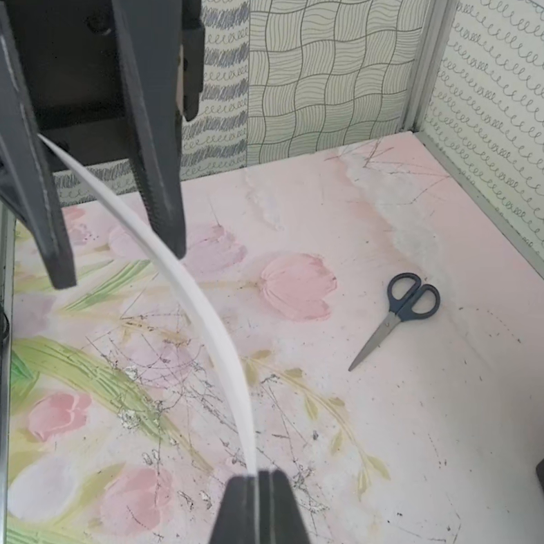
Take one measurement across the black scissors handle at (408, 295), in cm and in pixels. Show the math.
Actual size: about 7.0 cm
Endpoints: (388, 298), (439, 293)
Size in pixels = sqrt((439 - 388)^2 + (298 - 293)^2) = 51 px
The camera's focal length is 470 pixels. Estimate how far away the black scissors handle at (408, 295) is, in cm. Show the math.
Depth = focal length * actual size / size in pixels = 470 * 7.0 / 51 = 64.5 cm
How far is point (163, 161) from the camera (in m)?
0.128
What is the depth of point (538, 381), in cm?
55.3
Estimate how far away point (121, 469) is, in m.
0.483
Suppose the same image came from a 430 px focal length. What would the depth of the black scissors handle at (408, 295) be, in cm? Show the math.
Depth = focal length * actual size / size in pixels = 430 * 7.0 / 51 = 59.0 cm
